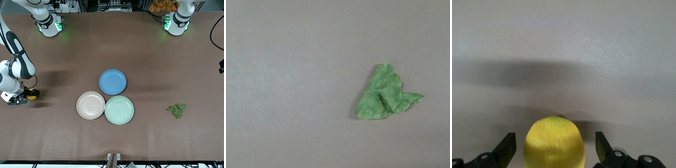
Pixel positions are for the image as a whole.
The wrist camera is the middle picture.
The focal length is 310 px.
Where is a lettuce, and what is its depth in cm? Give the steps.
Pixel: (385, 93)
Endpoints: (364, 119), (400, 81)
Span in the image = sqrt((400 - 364)**2 + (119 - 81)**2) = 52 px
Physical span ~ 9.9 cm
Distance from the camera = focal length * physical span / span in the image = 310 * 9.9 / 52 = 59.0 cm
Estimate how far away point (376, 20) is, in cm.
59.4
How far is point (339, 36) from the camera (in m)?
0.597
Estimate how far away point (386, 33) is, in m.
0.594
